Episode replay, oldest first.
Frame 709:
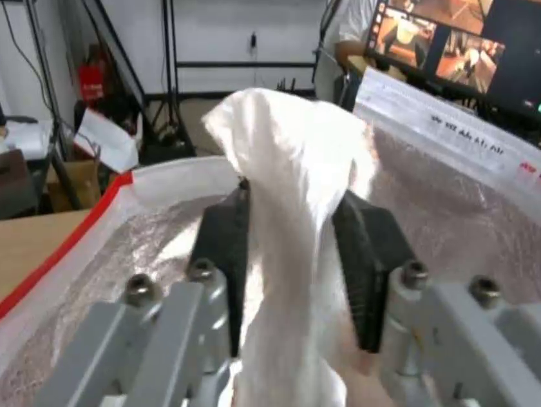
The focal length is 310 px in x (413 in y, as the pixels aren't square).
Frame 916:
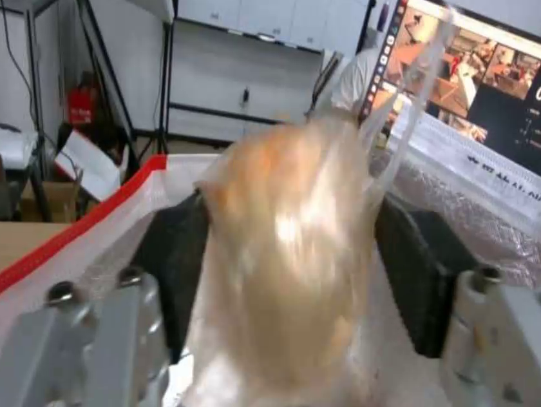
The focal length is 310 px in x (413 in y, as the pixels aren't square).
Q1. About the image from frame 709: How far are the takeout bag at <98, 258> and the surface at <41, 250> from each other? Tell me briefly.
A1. Best guess: 44.7 cm.

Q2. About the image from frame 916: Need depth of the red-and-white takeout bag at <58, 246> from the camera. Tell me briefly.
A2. 13.7 cm or so.

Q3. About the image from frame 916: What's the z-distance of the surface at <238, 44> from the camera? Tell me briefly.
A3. 266.9 cm.

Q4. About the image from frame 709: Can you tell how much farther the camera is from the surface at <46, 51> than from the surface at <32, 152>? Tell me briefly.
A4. Around 54.9 cm, I think.

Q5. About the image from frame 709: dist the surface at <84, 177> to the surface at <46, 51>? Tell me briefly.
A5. 50.1 cm or so.

